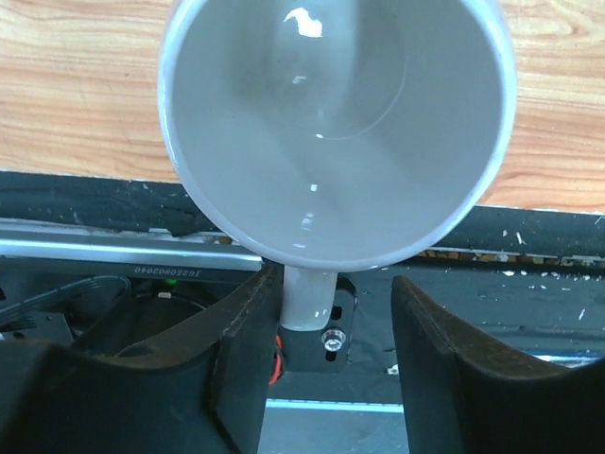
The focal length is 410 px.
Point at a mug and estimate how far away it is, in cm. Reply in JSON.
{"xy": [337, 103], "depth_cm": 16.7}
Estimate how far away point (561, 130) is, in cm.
17.9
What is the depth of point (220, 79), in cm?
11.7
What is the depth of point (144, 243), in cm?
21.7
